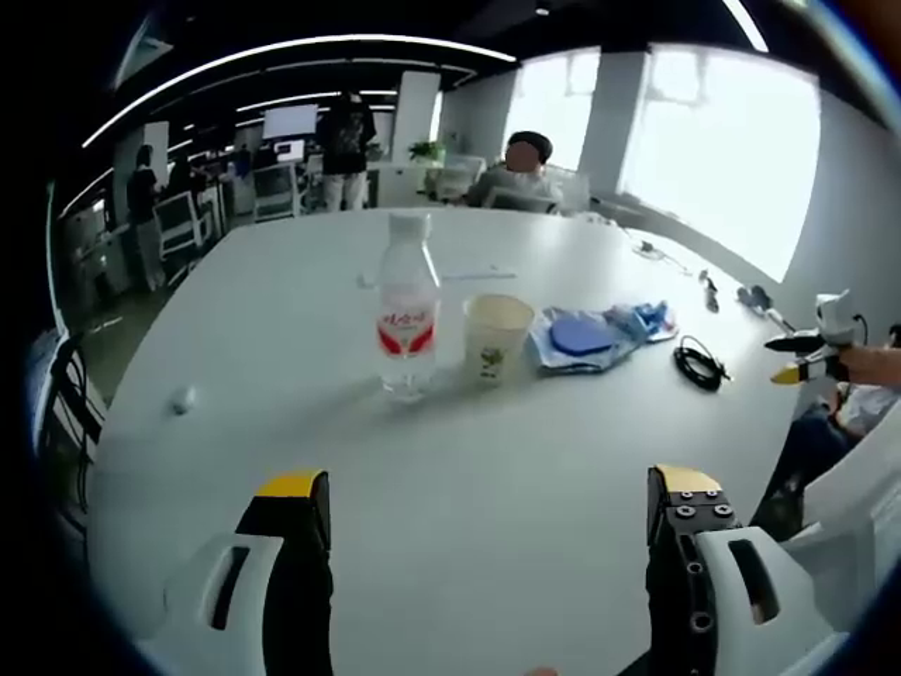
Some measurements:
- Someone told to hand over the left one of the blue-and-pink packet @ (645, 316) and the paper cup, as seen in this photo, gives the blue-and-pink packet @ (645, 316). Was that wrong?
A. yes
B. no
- A
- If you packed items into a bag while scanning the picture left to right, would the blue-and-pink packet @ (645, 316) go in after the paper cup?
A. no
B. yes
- B
